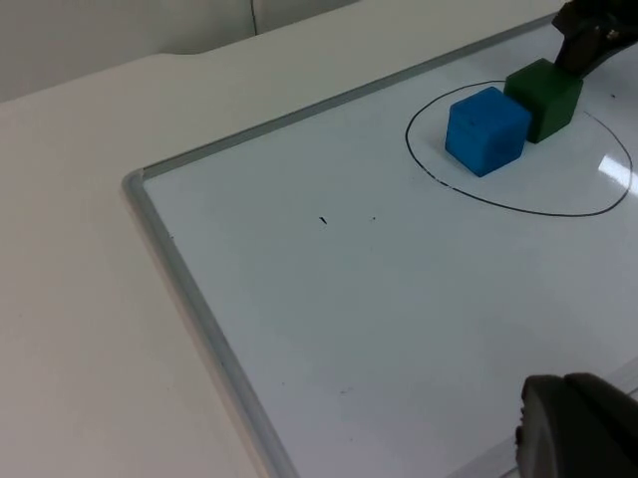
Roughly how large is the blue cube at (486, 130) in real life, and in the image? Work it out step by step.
Physical size ~ 7.8 cm
Edge pixels: (452, 105), (519, 155)
Size in the image = sqrt((519 - 452)**2 + (155 - 105)**2) = 84 px
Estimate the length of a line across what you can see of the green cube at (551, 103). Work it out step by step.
Physical size ~ 6.6 cm
Edge pixels: (531, 65), (563, 126)
Size in the image = sqrt((563 - 531)**2 + (126 - 65)**2) = 69 px
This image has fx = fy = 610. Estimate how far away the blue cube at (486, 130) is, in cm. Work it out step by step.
Distance = focal length * physical size / size in the image = 610 * 7.8 / 84 = 56.6 cm
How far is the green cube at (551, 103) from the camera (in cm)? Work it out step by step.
Distance = focal length * physical size / size in the image = 610 * 6.6 / 69 = 58.3 cm
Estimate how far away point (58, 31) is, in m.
0.661
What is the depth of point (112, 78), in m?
0.692
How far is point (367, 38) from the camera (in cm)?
72.0
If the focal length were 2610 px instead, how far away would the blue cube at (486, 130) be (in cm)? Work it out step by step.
Distance = focal length * physical size / size in the image = 2610 * 7.8 / 84 = 242.4 cm
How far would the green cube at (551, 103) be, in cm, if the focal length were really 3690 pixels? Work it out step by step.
Distance = focal length * physical size / size in the image = 3690 * 6.6 / 69 = 353.0 cm
